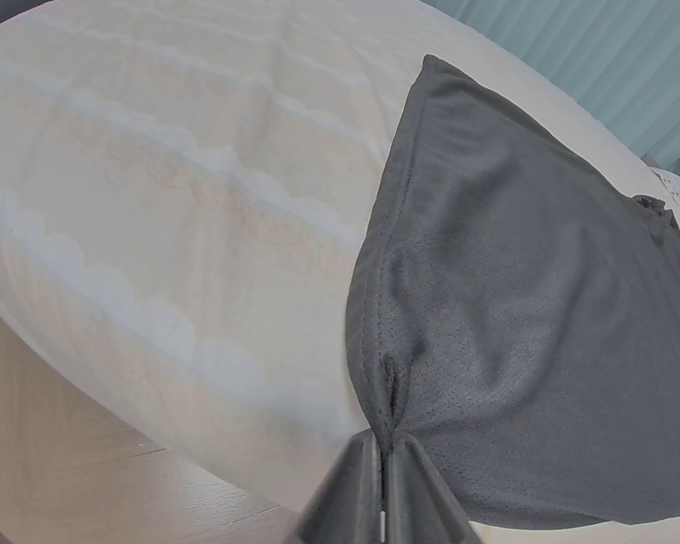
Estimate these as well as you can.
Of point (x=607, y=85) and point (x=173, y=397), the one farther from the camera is point (x=607, y=85).
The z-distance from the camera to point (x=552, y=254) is 7 inches.
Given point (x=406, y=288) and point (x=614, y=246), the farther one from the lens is point (x=614, y=246).
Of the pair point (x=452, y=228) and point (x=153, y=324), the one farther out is point (x=452, y=228).
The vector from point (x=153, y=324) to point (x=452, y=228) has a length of 6 inches.
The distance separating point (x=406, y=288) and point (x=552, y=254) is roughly 5 inches.
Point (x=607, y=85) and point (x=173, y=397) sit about 75 inches from each other.
